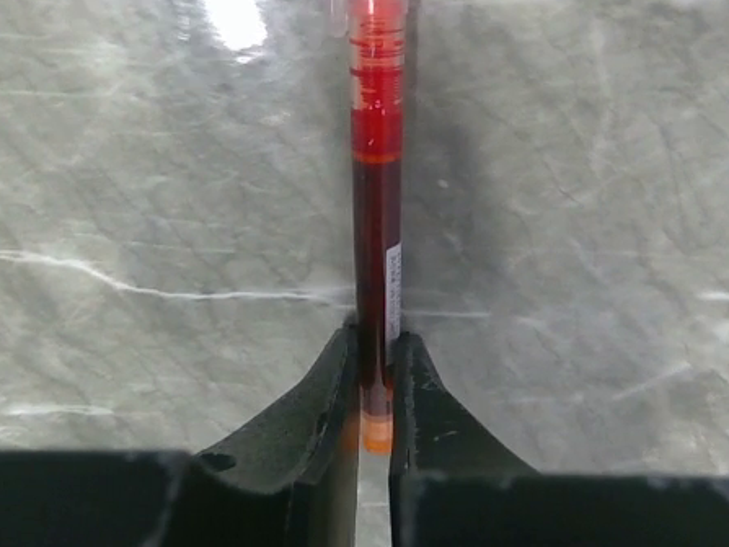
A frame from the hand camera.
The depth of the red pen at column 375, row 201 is 12.3 centimeters.
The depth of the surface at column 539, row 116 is 12.4 centimeters.
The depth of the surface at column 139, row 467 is 3.6 centimeters.
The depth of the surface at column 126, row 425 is 17.0 centimeters.
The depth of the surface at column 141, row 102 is 12.8 centimeters.
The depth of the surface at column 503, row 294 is 14.4 centimeters.
